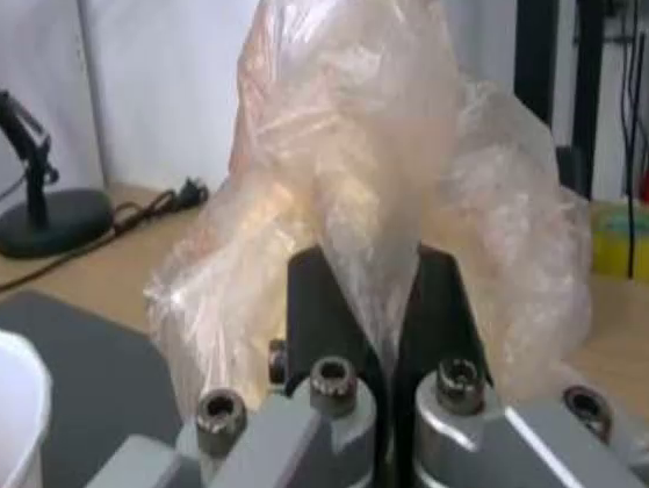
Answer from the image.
- is the spot at column 561, row 440 nearer to camera compared to the spot at column 412, row 196
Answer yes or no.
- yes
- which one closer to camera, the spot at column 229, row 346 or the spot at column 535, row 186?
- the spot at column 229, row 346
- I'd like the distance from the camera to the wrap near column 357, row 134. [centimetres]
- 12.3 centimeters
- What's the distance to the spot at column 608, row 314 from the camera position in centimetres?
- 48.1 centimeters
- Measured from the camera, is the spot at column 426, row 286 farther than the spot at column 7, row 456? Answer yes or no.
- no
- Straight-line distance, the spot at column 535, row 186 to the wrap near column 357, row 134 in centimetres?
- 4.9 centimeters
